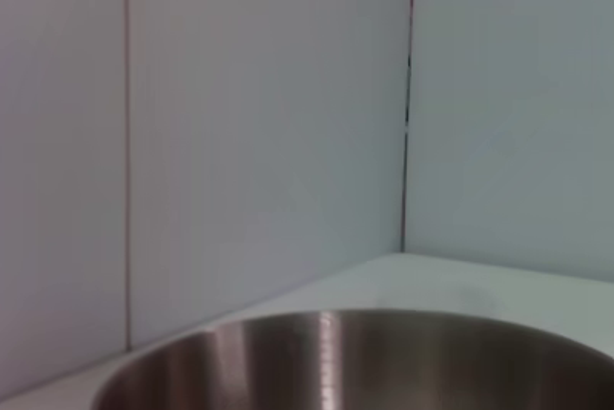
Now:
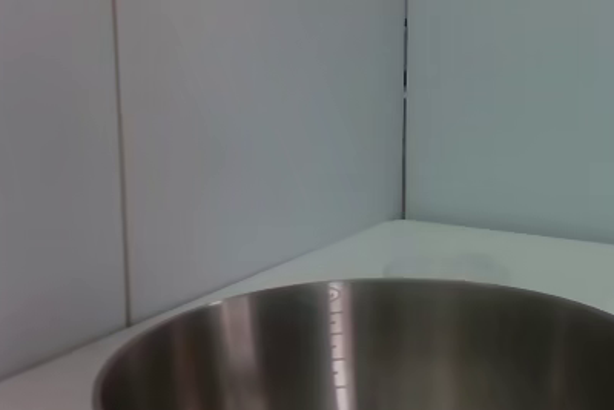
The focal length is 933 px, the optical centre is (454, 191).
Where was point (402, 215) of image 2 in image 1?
[402, 247]
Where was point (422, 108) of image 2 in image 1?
[422, 144]
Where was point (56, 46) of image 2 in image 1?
[68, 79]
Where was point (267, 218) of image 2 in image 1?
[267, 248]
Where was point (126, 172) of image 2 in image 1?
[131, 201]
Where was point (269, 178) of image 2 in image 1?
[269, 209]
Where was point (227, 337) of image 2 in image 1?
[221, 361]
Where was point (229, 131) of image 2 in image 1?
[232, 163]
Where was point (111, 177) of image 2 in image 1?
[116, 205]
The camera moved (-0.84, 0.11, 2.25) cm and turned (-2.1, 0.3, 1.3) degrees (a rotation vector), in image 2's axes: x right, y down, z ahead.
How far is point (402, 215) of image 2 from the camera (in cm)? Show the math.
Match in image 1: (402, 247)
Lens distortion: small
With the camera's turn undone = (402, 247) rotated by (2.1, -0.3, -1.3) degrees = (398, 214)
Disparity in x = 398 - 402 = -4 px, too small to triangulate
Estimated depth ≈ 104.3 cm
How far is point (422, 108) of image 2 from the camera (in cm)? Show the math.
Match in image 1: (422, 144)
Lens distortion: small
With the camera's turn undone = (422, 144) rotated by (2.1, -0.3, -1.3) degrees = (416, 110)
Disparity in x = 416 - 422 = -6 px, too small to triangulate
Estimated depth ≈ 102.8 cm
